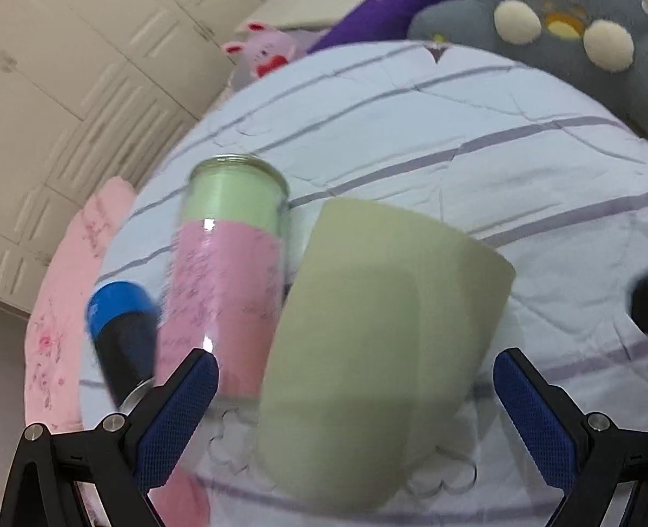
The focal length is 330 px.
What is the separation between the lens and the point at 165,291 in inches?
6.28

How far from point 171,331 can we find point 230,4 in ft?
6.76

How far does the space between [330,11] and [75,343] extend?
4.125 feet

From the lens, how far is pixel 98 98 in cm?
130.0

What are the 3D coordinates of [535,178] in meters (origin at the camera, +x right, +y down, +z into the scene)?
(0.108, -0.044, 0.142)

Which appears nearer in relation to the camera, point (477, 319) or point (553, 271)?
point (477, 319)

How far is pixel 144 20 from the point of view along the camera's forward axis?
4.003 ft

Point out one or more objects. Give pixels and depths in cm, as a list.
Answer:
- blue-capped can [123,332]: 19.2 cm
- pink-and-green bottle [226,278]: 15.4 cm
- striped cloth [550,181]: 13.7 cm
- green cup [377,359]: 9.0 cm

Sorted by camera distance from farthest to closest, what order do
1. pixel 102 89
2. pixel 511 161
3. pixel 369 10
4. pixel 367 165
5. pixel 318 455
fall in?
pixel 102 89
pixel 369 10
pixel 367 165
pixel 511 161
pixel 318 455

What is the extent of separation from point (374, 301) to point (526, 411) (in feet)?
0.19

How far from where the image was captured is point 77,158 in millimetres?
1371

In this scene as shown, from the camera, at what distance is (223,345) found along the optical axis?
0.14 meters

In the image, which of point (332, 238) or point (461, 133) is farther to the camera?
point (461, 133)

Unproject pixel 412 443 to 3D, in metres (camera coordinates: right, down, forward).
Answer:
(0.028, 0.058, 0.094)

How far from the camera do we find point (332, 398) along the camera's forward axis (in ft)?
0.30

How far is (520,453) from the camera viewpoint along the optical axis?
10.4cm

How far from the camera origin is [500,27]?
0.44m
